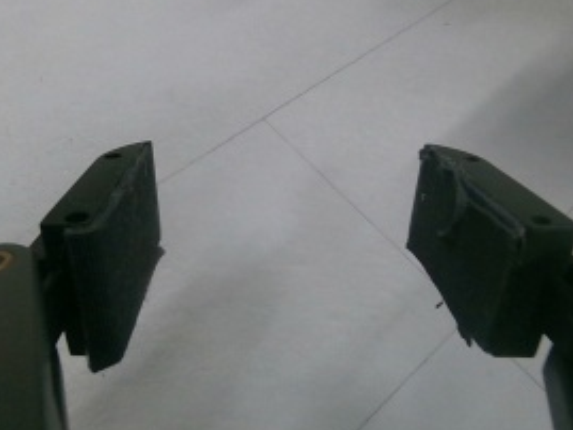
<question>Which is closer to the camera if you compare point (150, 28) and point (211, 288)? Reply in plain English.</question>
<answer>I'd say point (211, 288).</answer>
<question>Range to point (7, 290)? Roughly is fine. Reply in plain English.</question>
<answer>Approximately 7 centimetres.</answer>
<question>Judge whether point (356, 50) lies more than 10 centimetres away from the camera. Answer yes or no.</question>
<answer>yes</answer>
